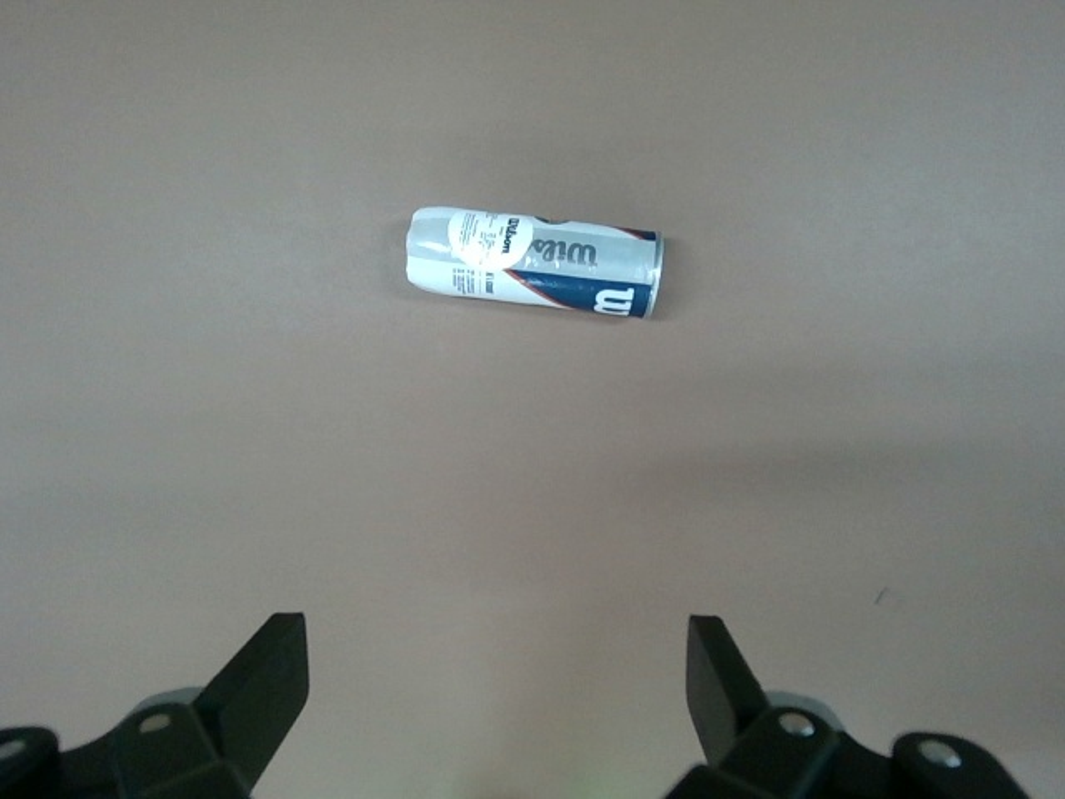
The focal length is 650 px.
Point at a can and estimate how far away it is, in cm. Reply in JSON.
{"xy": [523, 258], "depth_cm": 52.7}
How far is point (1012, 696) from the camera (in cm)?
64.7
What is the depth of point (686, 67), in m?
0.568
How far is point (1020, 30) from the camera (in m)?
0.555
